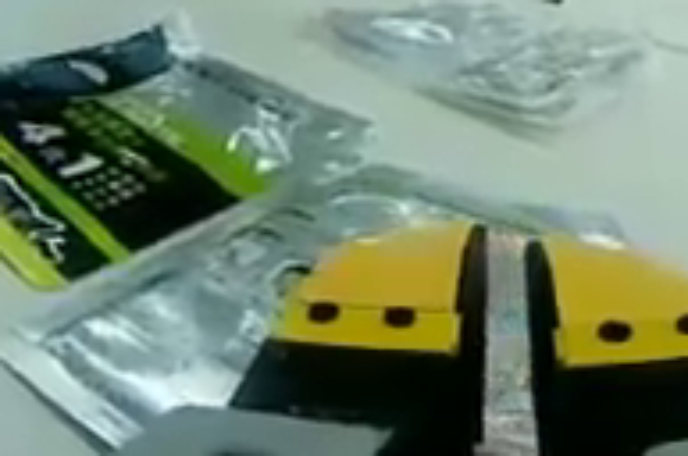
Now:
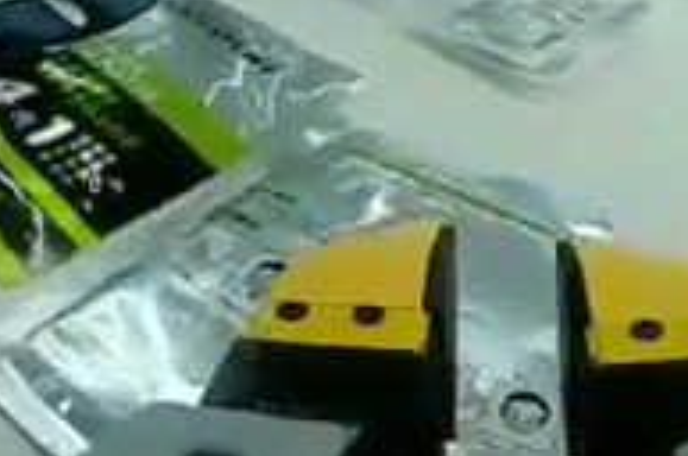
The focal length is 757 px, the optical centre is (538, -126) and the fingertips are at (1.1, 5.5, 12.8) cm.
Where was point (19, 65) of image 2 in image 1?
[47, 112]
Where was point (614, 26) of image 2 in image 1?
[611, 75]
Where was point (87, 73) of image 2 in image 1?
[112, 119]
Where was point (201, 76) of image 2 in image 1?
[221, 123]
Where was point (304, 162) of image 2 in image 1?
[324, 190]
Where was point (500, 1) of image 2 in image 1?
[502, 59]
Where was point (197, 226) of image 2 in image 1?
[226, 240]
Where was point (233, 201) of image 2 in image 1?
[259, 221]
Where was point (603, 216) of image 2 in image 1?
[613, 228]
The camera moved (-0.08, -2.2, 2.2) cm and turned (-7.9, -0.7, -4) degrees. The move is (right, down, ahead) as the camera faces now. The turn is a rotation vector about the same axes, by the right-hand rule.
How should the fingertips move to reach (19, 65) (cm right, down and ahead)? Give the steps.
Same point in image 1: (47, 112)
Lens distortion: large, but it mostly cancels out here
With the camera's turn undone = (47, 112) rotated by (7.9, 0.7, 4) degrees = (63, -33)
Shift in y = -33 − 65 = -98 px
Pixels from centre = -33 − (-126) = 93 px
Depth = (focal length × move down − pixels from centre × move ahead) ÷ shift = (757 × (-2.2) − 93 × 2.2) ÷ (-98) = (-1665.4 − 204.6) ÷ (-98) = -1870 ÷ (-98) = 19.1 cm
Right of the camera ≈ -16.3 cm
Down from the camera ≈ 6.1 cm
From the fingertips = (right, down, depth) − fingertips = (-16.3, 6.1, 19.1) − (1.1, 5.5, 12.8) = (-17.4, 0.6, 6.3) cm
Between the fingers? no
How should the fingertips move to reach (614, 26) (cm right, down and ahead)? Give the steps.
Same point in image 1: (611, 75)
Lens distortion: small
With the camera's turn undone = (611, 75) rotated by (7.9, 0.7, 4) degrees = (608, -28)
Shift in y = -28 − 26 = -54 px
Pixels from centre = -28 − (-126) = 98 px
Depth = (focal length × move down − pixels from centre × move ahead) ÷ shift = (757 × (-2.2) − 98 × 2.2) ÷ (-54) = (-1665.4 − 215.6) ÷ (-54) = -1881 ÷ (-54) = 34.8 cm
Right of the camera ≈ 3.6 cm
Down from the camera ≈ 7.2 cm
From the fingertips = (right, down, depth) − fingertips = (3.6, 7.2, 34.8) − (1.1, 5.5, 12.8) = (2.5, 1.7, 22.0) cm
Between the fingers? no
